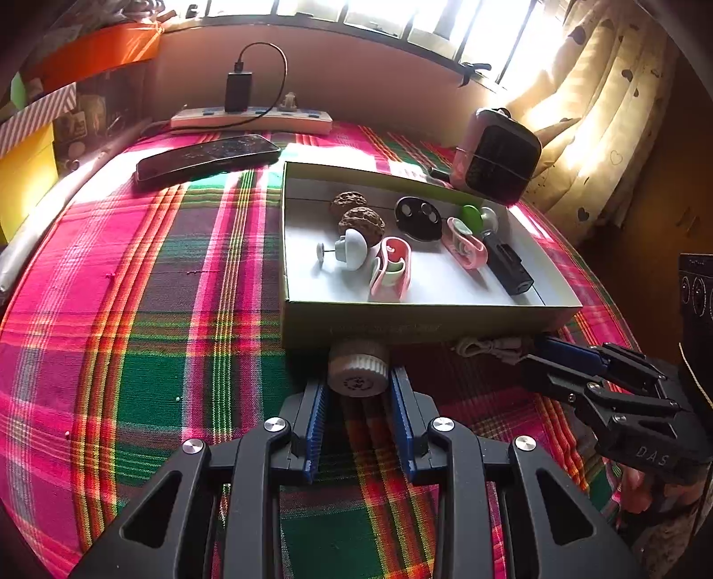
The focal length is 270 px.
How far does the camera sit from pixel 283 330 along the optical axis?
0.115m

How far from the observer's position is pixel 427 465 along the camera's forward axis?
6.5cm

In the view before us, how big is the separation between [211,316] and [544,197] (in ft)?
2.928

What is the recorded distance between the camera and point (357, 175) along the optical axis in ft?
0.687

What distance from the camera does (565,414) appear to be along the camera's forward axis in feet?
0.480

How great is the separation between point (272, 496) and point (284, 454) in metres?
0.016

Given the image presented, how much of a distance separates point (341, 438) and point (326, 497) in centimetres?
2.9

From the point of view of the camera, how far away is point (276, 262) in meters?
0.167

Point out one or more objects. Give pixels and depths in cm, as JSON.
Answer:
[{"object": "black block", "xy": [508, 265], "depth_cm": 21.1}, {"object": "box", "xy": [428, 321], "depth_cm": 12.8}, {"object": "small round knob", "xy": [357, 373], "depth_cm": 10.8}, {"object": "dark round disc", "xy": [418, 218], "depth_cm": 21.5}, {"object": "phone", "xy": [206, 157], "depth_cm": 22.0}, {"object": "power strip", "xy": [297, 124], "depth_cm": 34.1}]

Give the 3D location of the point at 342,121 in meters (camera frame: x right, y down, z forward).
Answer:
(-0.028, -0.377, 0.482)

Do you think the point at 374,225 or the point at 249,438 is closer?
the point at 249,438

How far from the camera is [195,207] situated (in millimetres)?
183

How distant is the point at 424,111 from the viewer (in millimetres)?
494

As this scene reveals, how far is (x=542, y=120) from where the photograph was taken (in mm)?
428

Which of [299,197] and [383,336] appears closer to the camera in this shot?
[383,336]

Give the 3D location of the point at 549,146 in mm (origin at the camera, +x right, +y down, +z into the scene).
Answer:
(488, -395, 482)

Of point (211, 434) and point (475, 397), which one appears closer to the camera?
point (211, 434)

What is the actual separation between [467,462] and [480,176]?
34.9 centimetres
